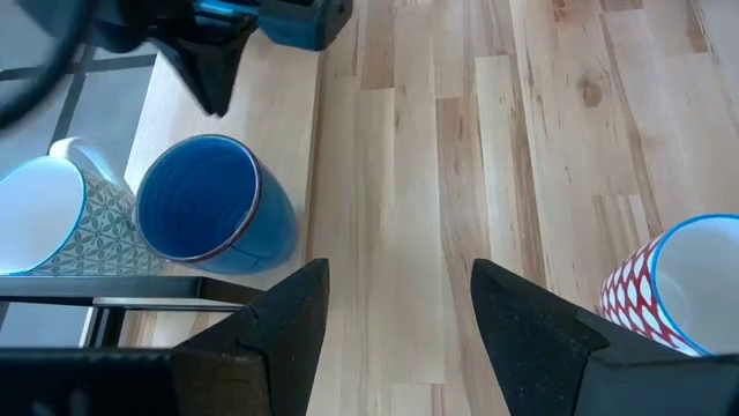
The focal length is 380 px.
Question: Which direction, left or right, would the round coffee mug seen at (x=671, y=289) need to go to end up on the other side of the blue mug seen at (x=216, y=223) as seen by the camera?
A) right
B) left
Answer: B) left

Question: In the camera's image, would moving the white mug seen at (x=67, y=230) straight to the right head it toward the blue mug seen at (x=216, y=223)?
A) no
B) yes
Answer: B) yes

Question: If you walked around to the far side and faced the camera, would the round coffee mug seen at (x=671, y=289) be on your right or left relative to the white mug seen at (x=67, y=230)?
A) right
B) left
Answer: B) left

